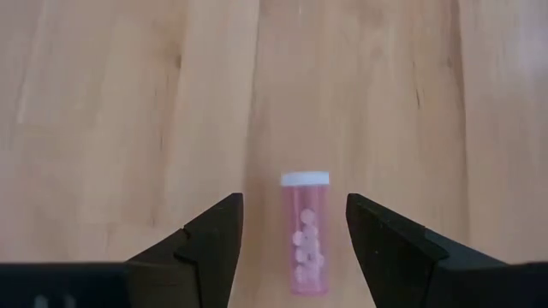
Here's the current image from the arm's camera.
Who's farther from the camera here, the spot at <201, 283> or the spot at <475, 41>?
spot at <475, 41>
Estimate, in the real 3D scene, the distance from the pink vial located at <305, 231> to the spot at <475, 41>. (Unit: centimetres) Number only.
17.2
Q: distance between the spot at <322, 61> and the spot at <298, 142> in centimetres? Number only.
5.6
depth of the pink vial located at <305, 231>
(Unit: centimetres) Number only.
16.1
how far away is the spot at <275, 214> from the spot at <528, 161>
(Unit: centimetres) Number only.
16.6
